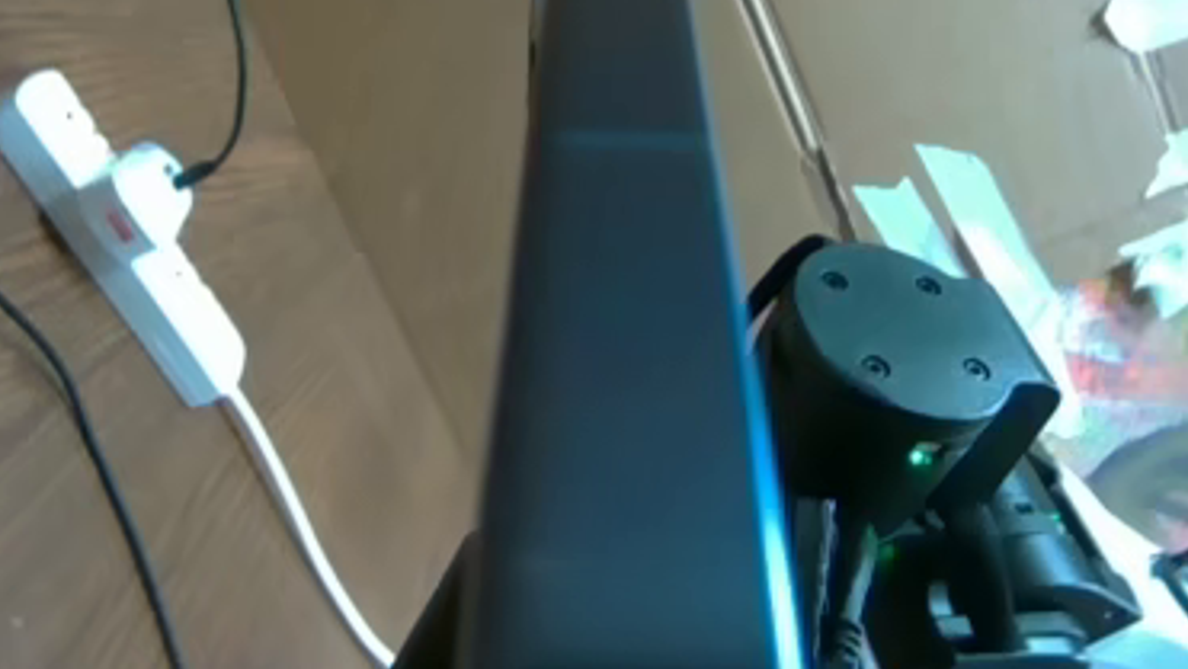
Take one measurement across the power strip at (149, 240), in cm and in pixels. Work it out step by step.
True size ≈ 20.3 cm
Edges: (29, 76), (241, 365)
Apparent size = √((241 - 29)² + (365 - 76)²) = 358 px
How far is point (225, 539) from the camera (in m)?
0.580
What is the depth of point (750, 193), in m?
0.989
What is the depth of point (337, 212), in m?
0.990
